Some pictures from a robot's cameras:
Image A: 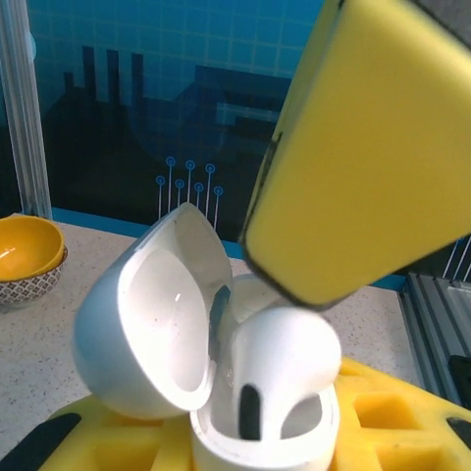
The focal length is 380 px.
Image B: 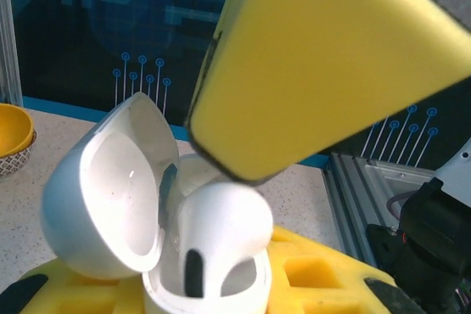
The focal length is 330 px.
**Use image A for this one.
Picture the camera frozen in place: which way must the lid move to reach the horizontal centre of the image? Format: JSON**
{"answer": "right"}

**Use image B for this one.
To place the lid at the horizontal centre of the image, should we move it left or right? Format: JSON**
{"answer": "right"}

